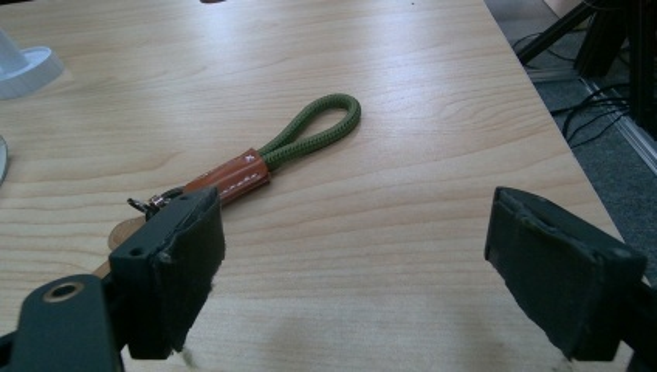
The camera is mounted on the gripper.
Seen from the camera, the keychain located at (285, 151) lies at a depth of 16.8 centimeters.
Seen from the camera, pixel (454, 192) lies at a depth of 14.5 centimeters.
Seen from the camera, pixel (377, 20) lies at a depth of 26.7 centimeters.
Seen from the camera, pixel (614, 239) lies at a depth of 6.4 centimeters.
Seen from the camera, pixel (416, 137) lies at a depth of 17.2 centimeters.
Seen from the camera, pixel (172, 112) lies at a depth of 22.2 centimeters.
